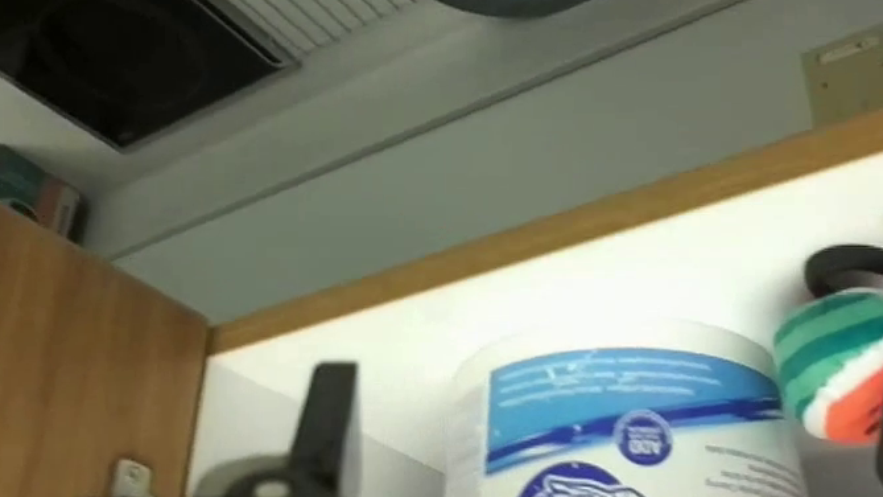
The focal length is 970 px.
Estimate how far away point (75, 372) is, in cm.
41.8
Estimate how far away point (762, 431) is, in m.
0.413
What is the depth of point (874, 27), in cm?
74.2
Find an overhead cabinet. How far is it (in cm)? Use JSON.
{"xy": [701, 185], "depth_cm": 35.3}
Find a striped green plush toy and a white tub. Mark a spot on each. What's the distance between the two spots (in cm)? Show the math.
Striped green plush toy: pixel (842, 354), depth ≈ 37.5 cm
White tub: pixel (642, 485), depth ≈ 38.6 cm
Difference in the image plane ≈ 9.2 cm
Depth difference = 38.6 - 37.5 = 1.1 cm
Total distance = sqrt(difference in the image plane^2 + depth difference^2) = sqrt(9.2^2 + 1.1^2) = 9.3 cm
